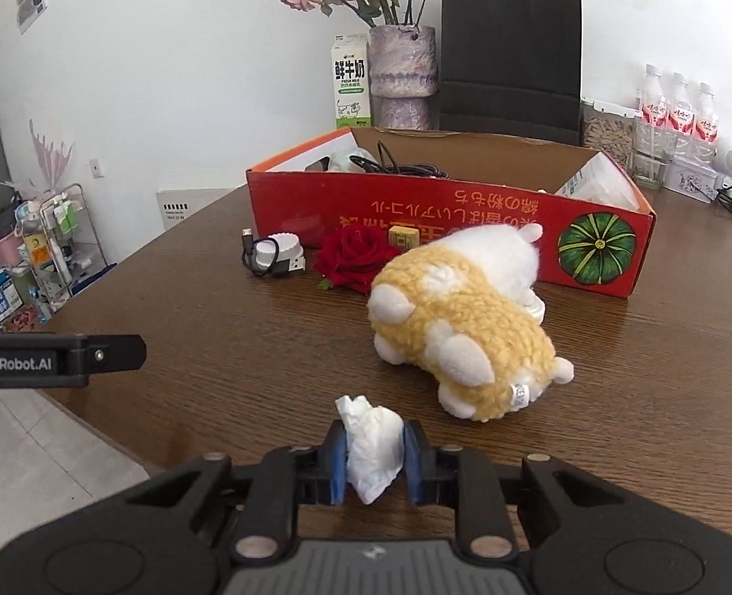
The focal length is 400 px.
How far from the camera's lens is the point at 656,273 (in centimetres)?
29.5

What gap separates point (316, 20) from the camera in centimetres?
76.2

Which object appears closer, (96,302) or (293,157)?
(96,302)

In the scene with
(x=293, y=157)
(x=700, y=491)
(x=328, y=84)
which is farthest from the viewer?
(x=328, y=84)

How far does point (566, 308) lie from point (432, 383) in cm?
12.2

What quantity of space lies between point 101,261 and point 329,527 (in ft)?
6.14

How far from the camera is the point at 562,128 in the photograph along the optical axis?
23.64 inches

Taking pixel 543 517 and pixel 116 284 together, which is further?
pixel 116 284

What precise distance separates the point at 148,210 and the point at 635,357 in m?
1.50

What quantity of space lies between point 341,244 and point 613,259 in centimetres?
20.0

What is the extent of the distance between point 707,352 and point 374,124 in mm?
728

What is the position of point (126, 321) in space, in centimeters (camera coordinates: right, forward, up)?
(-19.3, 28.0, -1.6)

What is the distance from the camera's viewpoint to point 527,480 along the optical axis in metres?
0.08

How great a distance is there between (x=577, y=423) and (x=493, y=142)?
374 millimetres

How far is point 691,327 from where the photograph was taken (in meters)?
0.23

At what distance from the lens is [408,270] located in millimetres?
195

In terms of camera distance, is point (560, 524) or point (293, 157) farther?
point (293, 157)

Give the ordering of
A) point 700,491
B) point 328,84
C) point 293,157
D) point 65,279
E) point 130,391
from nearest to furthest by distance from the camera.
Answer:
point 700,491 → point 130,391 → point 293,157 → point 328,84 → point 65,279

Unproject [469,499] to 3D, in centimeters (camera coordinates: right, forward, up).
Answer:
(2.0, 6.8, -3.9)

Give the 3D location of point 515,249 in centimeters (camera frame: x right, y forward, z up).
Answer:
(8.7, 22.1, 2.9)

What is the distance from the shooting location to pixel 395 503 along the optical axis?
0.15m

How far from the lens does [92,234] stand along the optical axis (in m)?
1.50

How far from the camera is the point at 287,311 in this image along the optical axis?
27.4 centimetres
